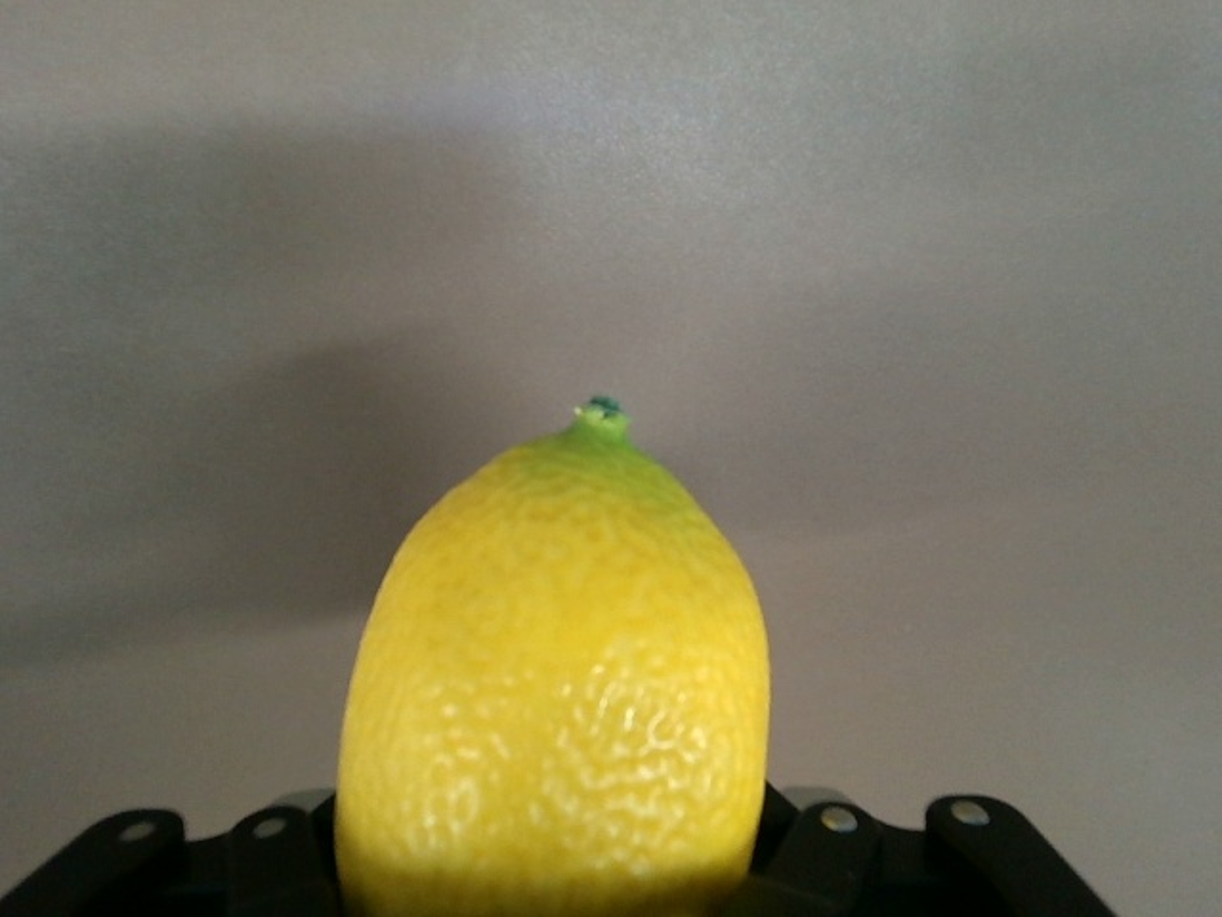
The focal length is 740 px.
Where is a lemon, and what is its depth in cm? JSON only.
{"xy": [554, 749], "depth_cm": 8.5}
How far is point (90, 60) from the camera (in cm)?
17.6
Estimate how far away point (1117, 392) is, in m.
0.254
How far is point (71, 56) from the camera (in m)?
0.175
